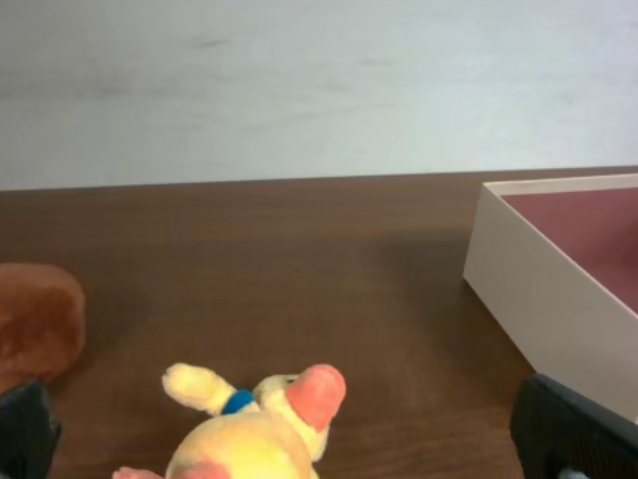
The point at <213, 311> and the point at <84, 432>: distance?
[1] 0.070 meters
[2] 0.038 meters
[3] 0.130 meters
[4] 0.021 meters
3
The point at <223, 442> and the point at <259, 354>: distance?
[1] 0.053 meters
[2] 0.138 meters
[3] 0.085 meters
2
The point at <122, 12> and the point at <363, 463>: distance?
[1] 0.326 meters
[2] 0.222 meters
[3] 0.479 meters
3
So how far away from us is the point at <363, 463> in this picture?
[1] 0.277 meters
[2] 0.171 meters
1
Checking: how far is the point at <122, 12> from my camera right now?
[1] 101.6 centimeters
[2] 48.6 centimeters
2
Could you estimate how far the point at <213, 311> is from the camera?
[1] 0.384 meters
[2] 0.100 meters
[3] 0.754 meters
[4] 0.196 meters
1
